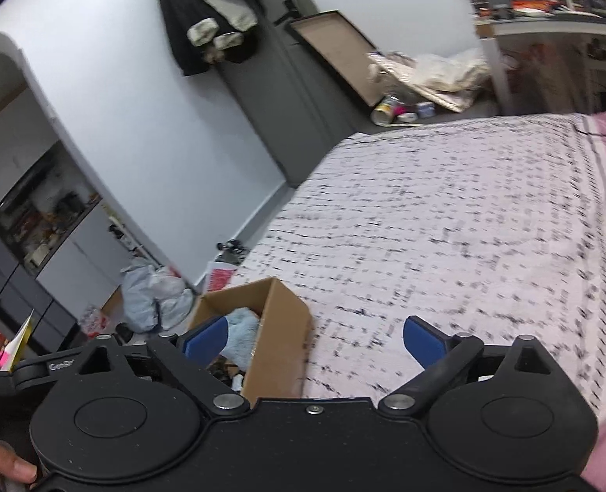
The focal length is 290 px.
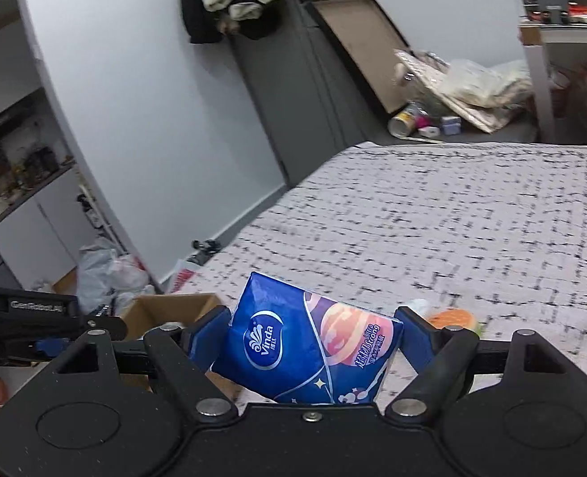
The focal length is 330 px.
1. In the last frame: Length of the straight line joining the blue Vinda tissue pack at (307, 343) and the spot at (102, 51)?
151.9 cm
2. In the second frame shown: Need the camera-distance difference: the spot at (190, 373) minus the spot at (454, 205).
-38.2 cm
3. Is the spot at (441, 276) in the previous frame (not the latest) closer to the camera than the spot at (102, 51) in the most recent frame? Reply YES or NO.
YES
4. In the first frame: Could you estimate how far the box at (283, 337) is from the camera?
32.3 cm
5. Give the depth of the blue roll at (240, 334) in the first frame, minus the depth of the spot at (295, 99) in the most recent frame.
-111.9 cm
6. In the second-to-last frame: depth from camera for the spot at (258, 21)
106.8 cm
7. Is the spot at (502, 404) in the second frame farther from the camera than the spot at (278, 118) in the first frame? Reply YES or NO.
NO
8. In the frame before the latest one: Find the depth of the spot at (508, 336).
22.5 cm
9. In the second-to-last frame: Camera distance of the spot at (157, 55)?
115.2 cm
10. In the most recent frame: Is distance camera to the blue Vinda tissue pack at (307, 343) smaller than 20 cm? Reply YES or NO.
YES
